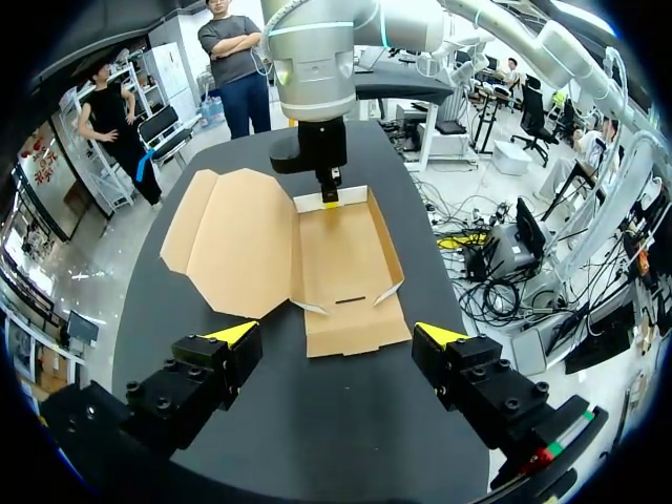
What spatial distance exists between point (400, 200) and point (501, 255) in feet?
2.79

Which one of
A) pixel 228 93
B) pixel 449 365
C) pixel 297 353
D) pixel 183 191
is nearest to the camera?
pixel 449 365

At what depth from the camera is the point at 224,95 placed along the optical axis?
1157 mm

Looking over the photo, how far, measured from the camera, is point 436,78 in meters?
1.42

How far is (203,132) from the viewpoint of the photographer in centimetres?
281.4

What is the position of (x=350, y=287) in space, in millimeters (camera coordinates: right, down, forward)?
(18, 60, 324)

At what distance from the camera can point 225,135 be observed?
253.5 cm

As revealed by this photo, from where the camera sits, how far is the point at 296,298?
29.7 centimetres

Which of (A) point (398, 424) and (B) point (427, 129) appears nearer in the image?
(A) point (398, 424)

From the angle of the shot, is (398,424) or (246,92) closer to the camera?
(398,424)

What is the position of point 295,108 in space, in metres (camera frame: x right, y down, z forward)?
(-0.049, -0.160, 0.219)

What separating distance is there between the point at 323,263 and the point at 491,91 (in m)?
2.04

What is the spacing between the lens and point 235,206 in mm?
297

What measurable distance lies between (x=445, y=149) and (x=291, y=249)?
1.80m

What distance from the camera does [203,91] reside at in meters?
3.00

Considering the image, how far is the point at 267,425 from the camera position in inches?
8.35

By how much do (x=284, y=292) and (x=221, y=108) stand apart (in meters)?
3.84

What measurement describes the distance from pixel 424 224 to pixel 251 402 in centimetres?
40.8

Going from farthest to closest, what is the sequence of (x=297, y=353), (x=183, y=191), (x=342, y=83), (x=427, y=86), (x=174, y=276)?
(x=427, y=86), (x=183, y=191), (x=174, y=276), (x=297, y=353), (x=342, y=83)

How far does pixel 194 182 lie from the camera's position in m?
0.27

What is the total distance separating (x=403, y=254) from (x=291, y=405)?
28.5cm

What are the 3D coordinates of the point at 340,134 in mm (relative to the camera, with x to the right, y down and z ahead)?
(4, -147, 266)
